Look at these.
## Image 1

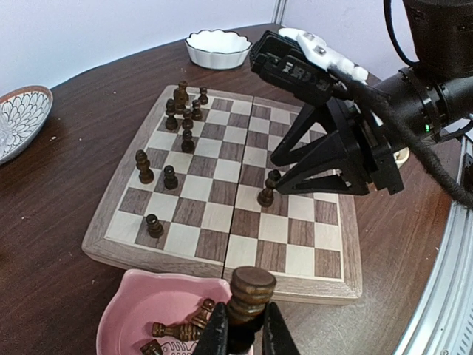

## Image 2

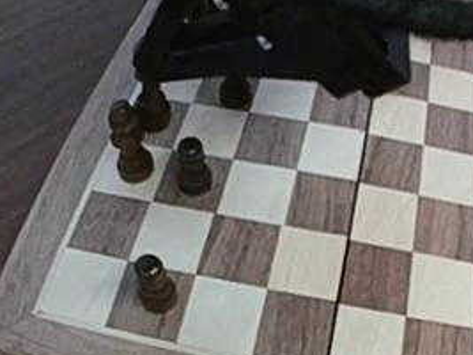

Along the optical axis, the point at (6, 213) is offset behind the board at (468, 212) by 4 cm.
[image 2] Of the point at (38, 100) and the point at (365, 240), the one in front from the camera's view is the point at (365, 240).
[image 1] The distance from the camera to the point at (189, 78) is 44 cm.
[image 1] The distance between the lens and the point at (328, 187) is 21 cm.
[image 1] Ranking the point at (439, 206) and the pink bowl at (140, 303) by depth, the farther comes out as the point at (439, 206).
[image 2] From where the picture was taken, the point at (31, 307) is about 24 cm away.
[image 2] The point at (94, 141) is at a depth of 29 cm.
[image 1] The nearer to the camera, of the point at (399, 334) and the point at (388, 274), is the point at (399, 334).
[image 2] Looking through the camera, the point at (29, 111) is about 34 cm away.
